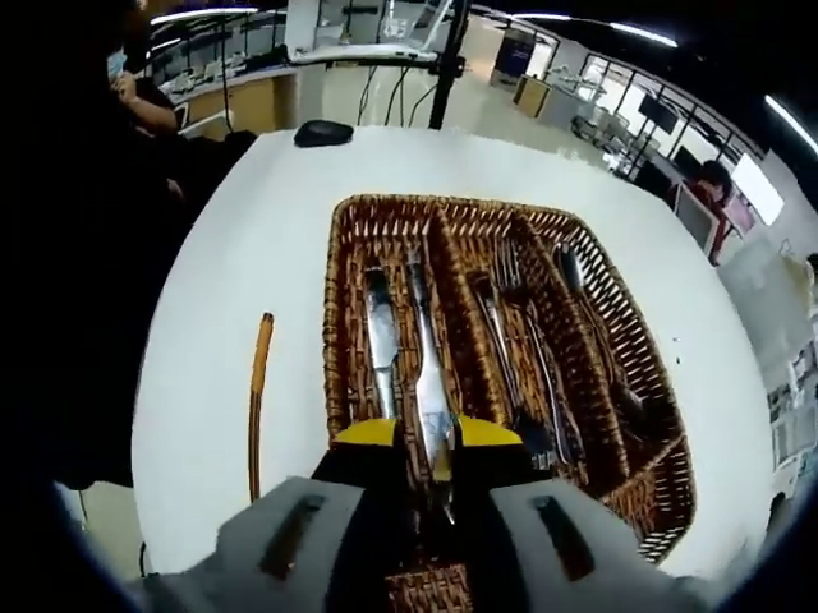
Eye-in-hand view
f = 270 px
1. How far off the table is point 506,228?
~2.6 cm
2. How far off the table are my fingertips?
~5.0 cm
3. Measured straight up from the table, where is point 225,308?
~0.0 cm
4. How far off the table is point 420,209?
~4.1 cm
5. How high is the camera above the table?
~18.3 cm
